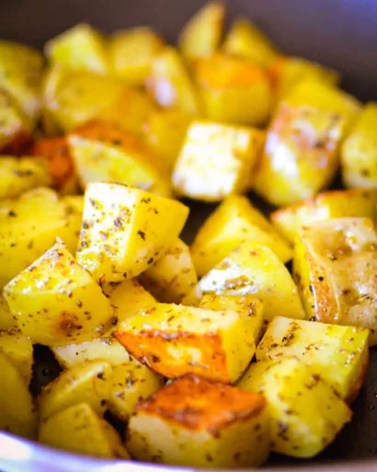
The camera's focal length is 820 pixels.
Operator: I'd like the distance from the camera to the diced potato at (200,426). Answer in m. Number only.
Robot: 0.143
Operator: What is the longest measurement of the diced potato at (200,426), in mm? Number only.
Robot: 25
